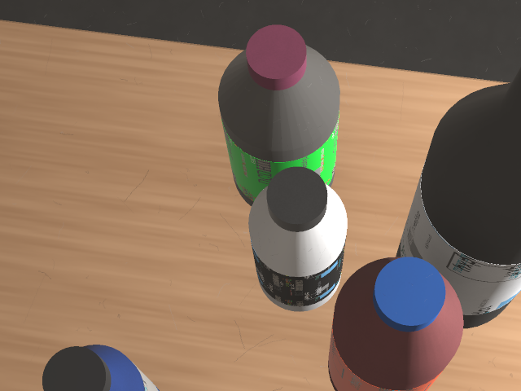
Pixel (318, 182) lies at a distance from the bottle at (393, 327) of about 9 cm.
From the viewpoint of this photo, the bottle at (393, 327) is 43 cm away.
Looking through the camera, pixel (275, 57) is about 49 cm away.
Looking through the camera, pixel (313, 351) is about 61 cm away.
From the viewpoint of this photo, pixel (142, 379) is 52 cm away.
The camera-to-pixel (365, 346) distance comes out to 46 cm.
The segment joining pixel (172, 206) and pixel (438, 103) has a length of 19 cm.
